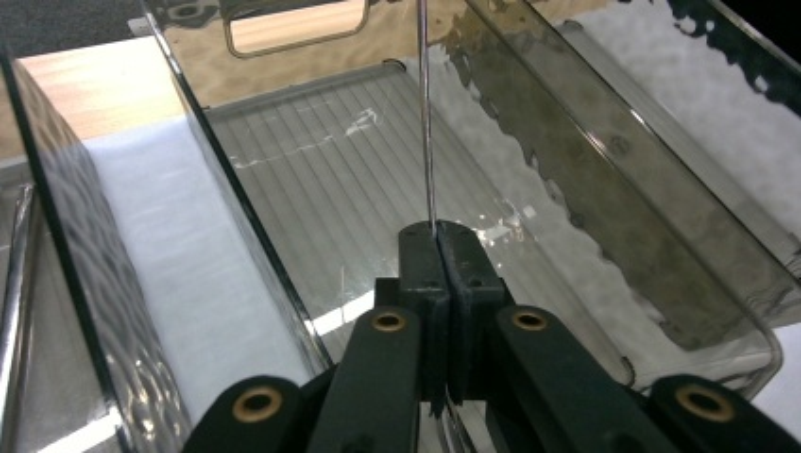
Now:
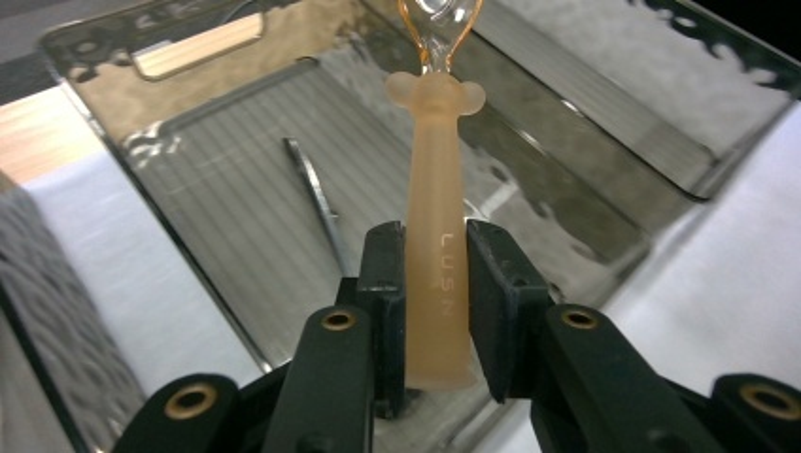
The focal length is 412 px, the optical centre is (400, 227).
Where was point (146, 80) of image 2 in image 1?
[234, 55]
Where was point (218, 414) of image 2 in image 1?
on the gripper
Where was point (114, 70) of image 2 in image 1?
[206, 40]
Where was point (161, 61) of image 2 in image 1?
[254, 39]
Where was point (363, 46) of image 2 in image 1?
[460, 58]
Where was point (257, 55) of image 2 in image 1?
[348, 49]
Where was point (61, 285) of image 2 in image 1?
[116, 267]
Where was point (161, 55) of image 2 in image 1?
[256, 31]
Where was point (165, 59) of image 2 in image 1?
[258, 38]
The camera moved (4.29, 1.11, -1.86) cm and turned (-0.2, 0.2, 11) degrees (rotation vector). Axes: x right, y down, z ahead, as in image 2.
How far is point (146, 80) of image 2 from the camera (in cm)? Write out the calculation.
In image 1: (234, 55)
Lens distortion: small
With the camera's turn undone = (234, 55) rotated by (0.2, -0.2, -11) degrees = (202, 88)
Parallax in x = 202 - 146 = 56 px
Pixels from centre = 202 - 400 = -198 px
Depth = (focal length × move right - pixels from centre × move ahead) / parallax = (412 × 4.29 - (-198) × (-1.86)) / 56 = (1767.48 - 368.28) / 56 = 1399.2 / 56 = 25.0 cm
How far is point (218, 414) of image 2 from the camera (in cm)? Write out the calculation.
In image 1: it moves with the camera, so can't triangulate
Depth by eye ≈ 5.3 cm
